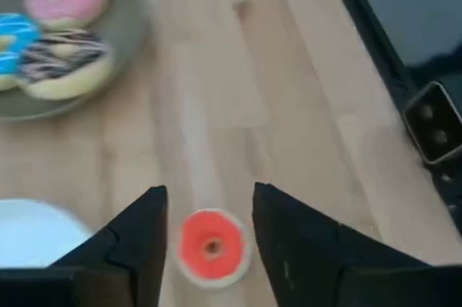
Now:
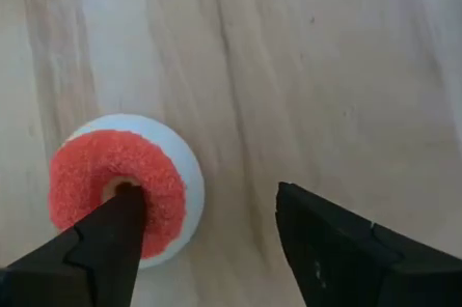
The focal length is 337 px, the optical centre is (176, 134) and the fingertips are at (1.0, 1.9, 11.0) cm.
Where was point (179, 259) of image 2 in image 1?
[236, 286]
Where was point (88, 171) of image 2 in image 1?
[196, 234]
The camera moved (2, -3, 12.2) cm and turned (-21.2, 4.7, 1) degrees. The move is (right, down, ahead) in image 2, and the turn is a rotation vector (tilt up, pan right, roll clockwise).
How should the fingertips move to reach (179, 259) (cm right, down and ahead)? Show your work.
In image 1: (236, 286)
Lens distortion: small
Without the rotation = (236, 286) rotated by (21.2, -4.7, -1) degrees = (205, 151)
Shift in y = 151 − 259 = -108 px
Pixels from centre = 151 − 134 = 17 px
Depth = (focal length × move down − pixels from centre × move ahead) ÷ shift = (337 × (-3) − 17 × 12.2) ÷ (-108) = (-1011 − 207.4) ÷ (-108) = -1218.4 ÷ (-108) = 11.3 cm
Right of the camera = (x − centre x) × depth ÷ focal length = (179 − 176) × 11.3 ÷ 337 = 0.1 cm
Down from the camera = (y − centre y) × depth ÷ focal length = (259 − 134) × 11.3 ÷ 337 = 4.2 cm
Offset = (right, down, depth) − fingertips = (0.1, 4.2, 11.3) − (1.0, 1.9, 11.0) = (-0.9, 2.3, 0.3) cm
Between the fingers? no
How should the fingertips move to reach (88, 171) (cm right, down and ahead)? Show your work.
In image 1: (196, 234)
Lens distortion: small
Without the rotation = (196, 234) rotated by (21.2, -4.7, -1) degrees = (168, 106)
Shift in x = 168 − 88 = 80 px
Pixels from centre = 168 − 176 = -8 px
Depth = (focal length × move right − pixels from centre × move ahead) ÷ shift = (337 × 2 − (-8) × 12.2) ÷ 80 = (674 − (-97.6)) ÷ 80 = 771.6 ÷ 80 = 9.6 cm
Right of the camera = (x − centre x) × depth ÷ focal length = (88 − 176) × 9.6 ÷ 337 = -2.5 cm
Down from the camera = (y − centre y) × depth ÷ focal length = (171 − 134) × 9.6 ÷ 337 = 1.1 cm
Offset = (right, down, depth) − fingertips = (-2.5, 1.1, 9.6) − (1.0, 1.9, 11.0) = (-3.5, -0.8, -1.4) cm
Between the fingers? maybe
